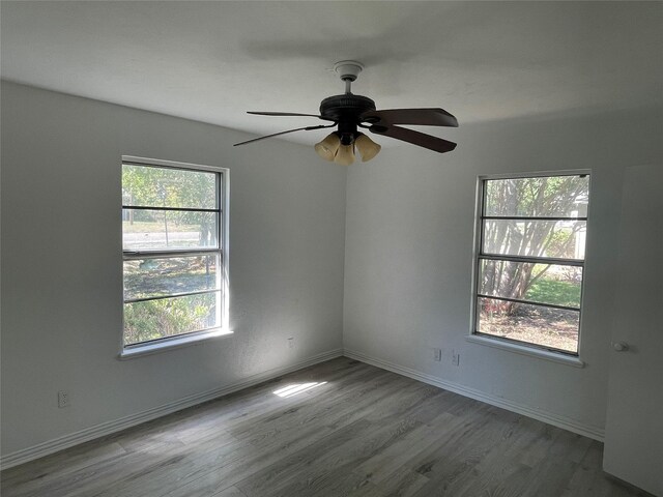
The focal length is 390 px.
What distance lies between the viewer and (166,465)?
8.38ft

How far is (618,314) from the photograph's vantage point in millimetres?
2525

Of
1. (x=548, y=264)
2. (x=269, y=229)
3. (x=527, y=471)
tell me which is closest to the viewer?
(x=527, y=471)

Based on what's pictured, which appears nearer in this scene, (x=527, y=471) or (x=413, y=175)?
(x=527, y=471)

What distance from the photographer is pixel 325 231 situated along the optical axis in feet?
14.5

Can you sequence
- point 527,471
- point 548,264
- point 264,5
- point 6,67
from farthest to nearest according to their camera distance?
point 548,264 > point 527,471 > point 6,67 > point 264,5

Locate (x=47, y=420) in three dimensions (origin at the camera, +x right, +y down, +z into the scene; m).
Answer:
(-1.90, 1.15, 2.63)

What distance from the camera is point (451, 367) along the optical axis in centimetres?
379

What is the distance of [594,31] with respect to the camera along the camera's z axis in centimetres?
164

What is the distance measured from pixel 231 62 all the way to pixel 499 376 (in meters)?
3.23

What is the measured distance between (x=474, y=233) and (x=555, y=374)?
51.5 inches

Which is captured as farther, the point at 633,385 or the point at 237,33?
the point at 633,385

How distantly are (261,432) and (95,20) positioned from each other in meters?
2.74

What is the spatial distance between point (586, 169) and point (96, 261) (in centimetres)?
365

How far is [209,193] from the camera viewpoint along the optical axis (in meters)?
3.48

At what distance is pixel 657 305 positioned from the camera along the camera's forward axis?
236 cm

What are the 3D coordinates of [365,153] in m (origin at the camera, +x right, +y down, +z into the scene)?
(0.18, -0.51, 2.13)

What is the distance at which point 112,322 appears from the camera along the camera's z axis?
9.50 feet

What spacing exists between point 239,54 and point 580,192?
8.79 ft

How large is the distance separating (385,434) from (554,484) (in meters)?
1.12

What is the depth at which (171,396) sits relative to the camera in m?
3.26

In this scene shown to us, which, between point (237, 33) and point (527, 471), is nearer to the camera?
point (237, 33)

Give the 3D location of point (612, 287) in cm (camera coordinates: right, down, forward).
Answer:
(204, 28, 286)
